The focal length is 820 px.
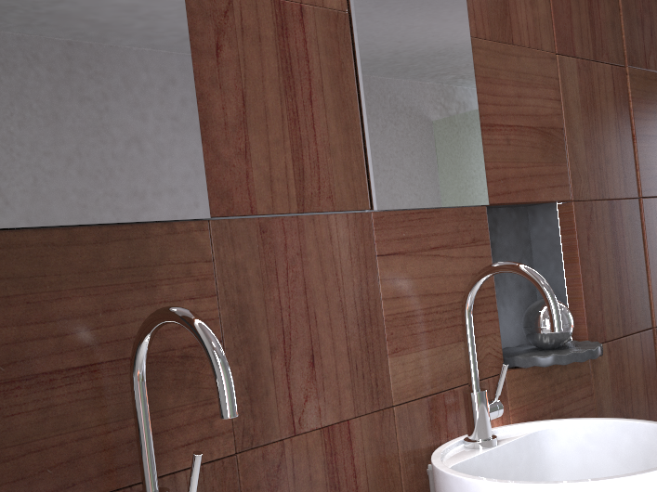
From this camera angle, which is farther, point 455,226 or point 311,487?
point 455,226

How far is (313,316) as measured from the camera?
1220mm

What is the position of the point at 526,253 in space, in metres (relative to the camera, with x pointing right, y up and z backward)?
(0.44, -0.02, -1.83)

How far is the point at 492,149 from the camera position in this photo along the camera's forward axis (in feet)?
5.18

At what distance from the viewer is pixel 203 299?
1089 millimetres

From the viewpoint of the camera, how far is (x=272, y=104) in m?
1.21

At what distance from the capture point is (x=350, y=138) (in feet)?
4.30

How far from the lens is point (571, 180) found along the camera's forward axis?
176 centimetres

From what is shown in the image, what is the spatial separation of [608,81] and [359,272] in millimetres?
969

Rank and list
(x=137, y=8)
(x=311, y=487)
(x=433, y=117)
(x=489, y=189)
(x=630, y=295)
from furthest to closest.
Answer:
(x=630, y=295)
(x=489, y=189)
(x=433, y=117)
(x=311, y=487)
(x=137, y=8)

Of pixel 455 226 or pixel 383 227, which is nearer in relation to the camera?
pixel 383 227

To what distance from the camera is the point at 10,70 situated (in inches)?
37.0

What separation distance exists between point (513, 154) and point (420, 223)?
0.33 meters

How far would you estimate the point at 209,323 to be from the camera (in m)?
1.09

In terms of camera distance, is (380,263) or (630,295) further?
(630,295)

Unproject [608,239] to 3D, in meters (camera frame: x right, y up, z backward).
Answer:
(0.64, 0.02, -1.85)

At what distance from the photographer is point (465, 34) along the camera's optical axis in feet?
5.05

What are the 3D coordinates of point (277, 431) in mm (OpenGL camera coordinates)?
(-72, -261, -1153)

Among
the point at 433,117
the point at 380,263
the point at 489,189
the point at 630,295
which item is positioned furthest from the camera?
the point at 630,295

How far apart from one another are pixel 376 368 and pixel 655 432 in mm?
485

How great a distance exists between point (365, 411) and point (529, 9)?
3.08 ft

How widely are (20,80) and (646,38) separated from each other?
1.64 metres

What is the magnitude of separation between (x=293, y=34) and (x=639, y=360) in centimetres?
118
